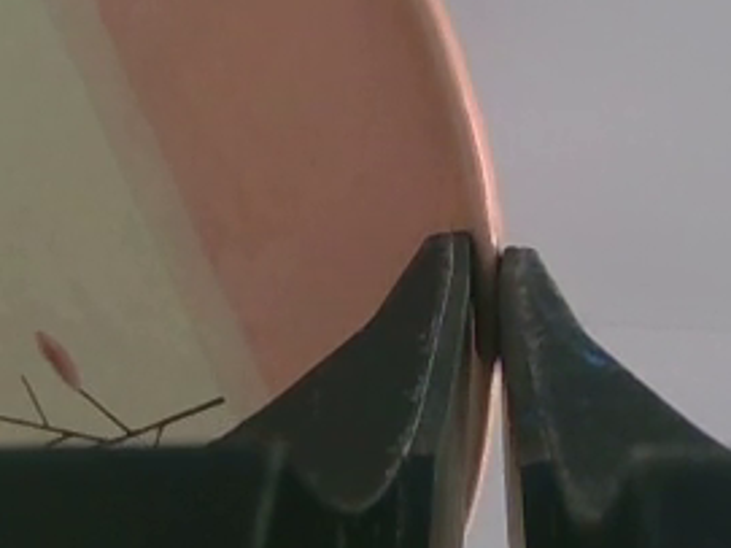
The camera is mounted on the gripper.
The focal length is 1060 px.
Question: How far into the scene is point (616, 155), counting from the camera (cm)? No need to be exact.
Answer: Approximately 76 centimeters.

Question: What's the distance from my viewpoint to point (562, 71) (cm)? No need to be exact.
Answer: Approximately 67 centimeters.

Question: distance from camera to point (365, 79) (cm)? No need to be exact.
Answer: Approximately 16 centimeters.

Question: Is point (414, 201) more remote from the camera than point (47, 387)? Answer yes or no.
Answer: No.

